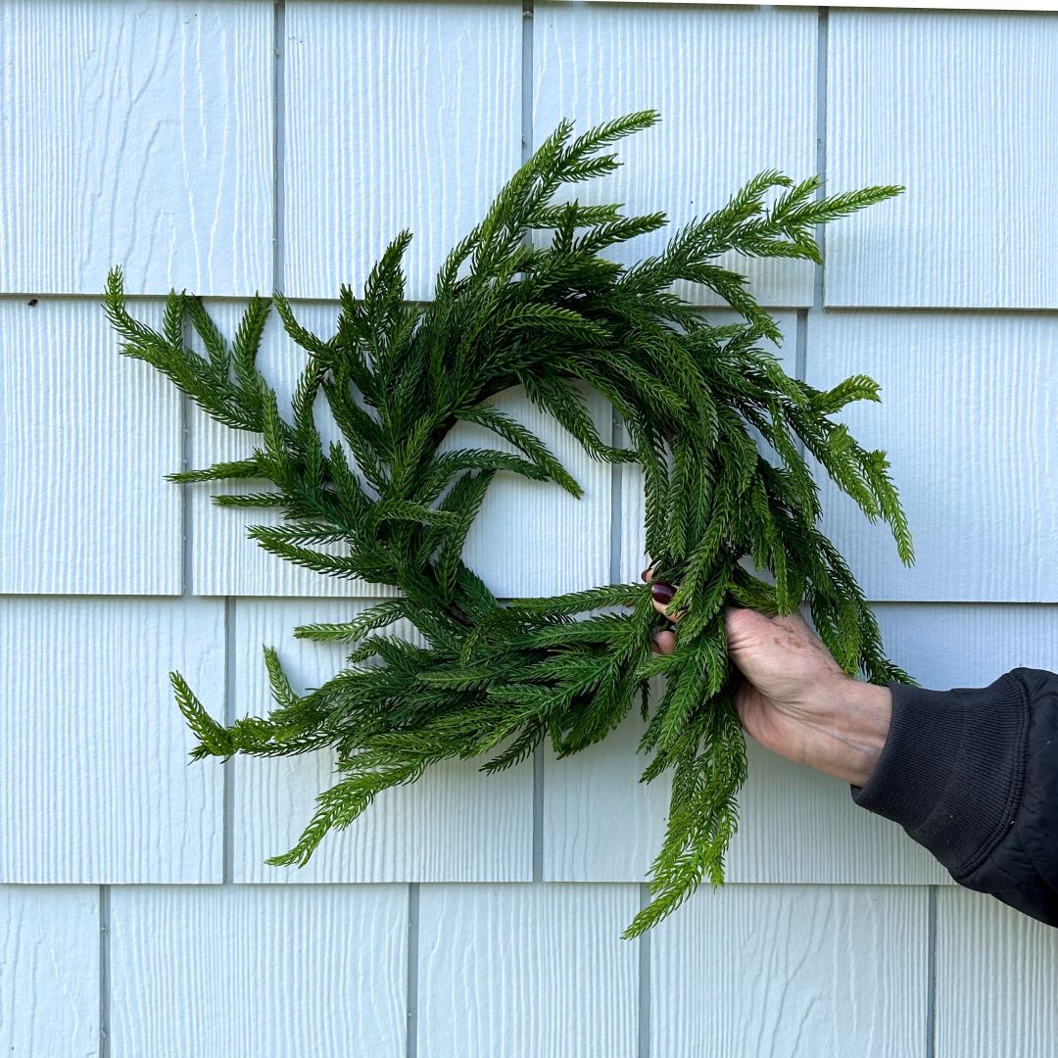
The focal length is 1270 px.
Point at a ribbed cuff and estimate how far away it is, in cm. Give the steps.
Position in the image: (951, 768)
Endpoints: (928, 848), (1004, 673)
Apparent size = sqrt((1004 - 928)**2 + (848 - 673)**2) = 191 px
Actual size ~ 10.2 cm
Depth = focal length * actual size / apparent size = 1270 * 10.2 / 191 = 67.8 cm
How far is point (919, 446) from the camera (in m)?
0.751
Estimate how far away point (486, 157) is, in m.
0.736
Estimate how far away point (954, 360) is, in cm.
75.1
